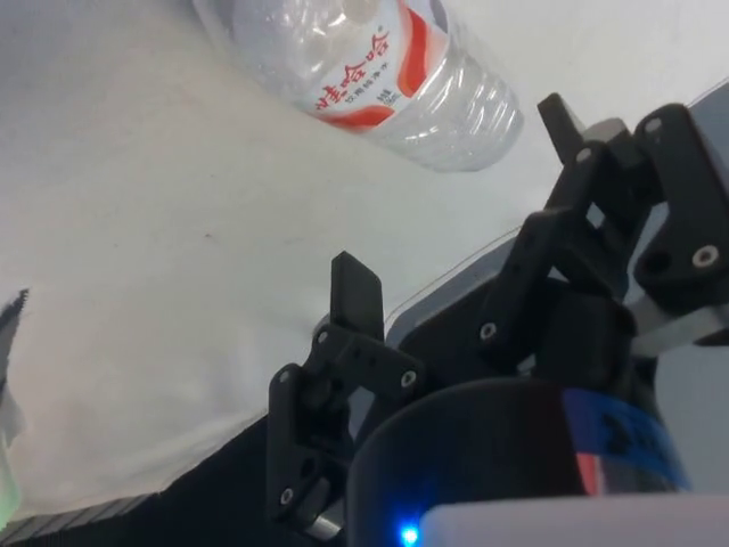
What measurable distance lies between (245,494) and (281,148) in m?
0.813

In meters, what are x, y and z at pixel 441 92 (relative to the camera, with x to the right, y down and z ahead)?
(0.031, -0.079, 0.285)

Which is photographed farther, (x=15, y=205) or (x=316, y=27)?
(x=15, y=205)

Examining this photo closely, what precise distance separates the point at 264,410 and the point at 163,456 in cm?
12.1

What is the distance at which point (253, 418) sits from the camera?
81.8cm

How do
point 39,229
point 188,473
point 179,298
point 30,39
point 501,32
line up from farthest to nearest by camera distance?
1. point 188,473
2. point 179,298
3. point 501,32
4. point 39,229
5. point 30,39

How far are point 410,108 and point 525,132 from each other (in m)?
0.242

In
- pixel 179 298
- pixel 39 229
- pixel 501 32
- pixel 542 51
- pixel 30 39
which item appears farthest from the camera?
pixel 179 298

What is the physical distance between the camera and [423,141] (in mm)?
308

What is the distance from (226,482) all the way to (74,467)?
0.401m

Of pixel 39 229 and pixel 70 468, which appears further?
pixel 70 468

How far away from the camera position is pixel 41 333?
0.423 metres

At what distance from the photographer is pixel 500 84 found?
31.6 centimetres

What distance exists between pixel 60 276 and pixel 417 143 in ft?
0.692

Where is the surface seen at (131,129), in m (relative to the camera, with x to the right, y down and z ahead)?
(-0.104, -0.069, 0.308)

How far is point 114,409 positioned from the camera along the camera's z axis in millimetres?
585

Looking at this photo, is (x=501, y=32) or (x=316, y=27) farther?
(x=501, y=32)

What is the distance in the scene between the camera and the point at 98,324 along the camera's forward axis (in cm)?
44.7

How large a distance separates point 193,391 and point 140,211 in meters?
0.312

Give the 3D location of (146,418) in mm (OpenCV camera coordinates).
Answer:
(-203, 123, 643)

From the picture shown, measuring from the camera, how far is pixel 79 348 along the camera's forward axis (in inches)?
18.17

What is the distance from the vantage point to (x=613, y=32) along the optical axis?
0.434 m

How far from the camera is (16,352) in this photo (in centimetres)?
42.9
